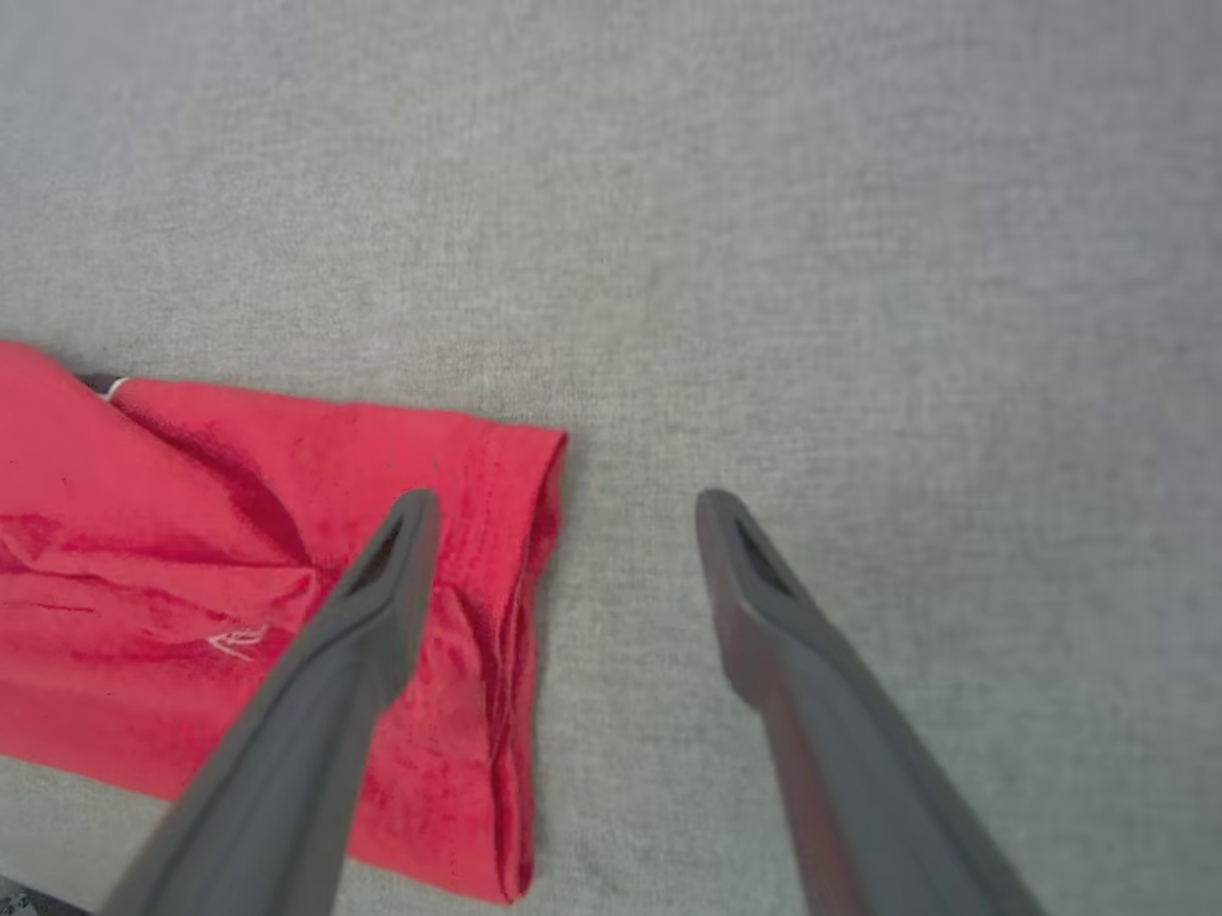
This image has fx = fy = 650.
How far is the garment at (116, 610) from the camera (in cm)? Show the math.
Physical span ~ 12.6 cm
Edges: (90, 776), (153, 380)
Apparent span = sqrt((153 - 90)**2 + (776 - 380)**2) = 401 px
Depth = focal length * physical span / apparent span = 650 * 12.6 / 401 = 20.4 cm
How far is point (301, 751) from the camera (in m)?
0.065
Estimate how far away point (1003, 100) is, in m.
0.146
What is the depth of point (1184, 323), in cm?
12.9
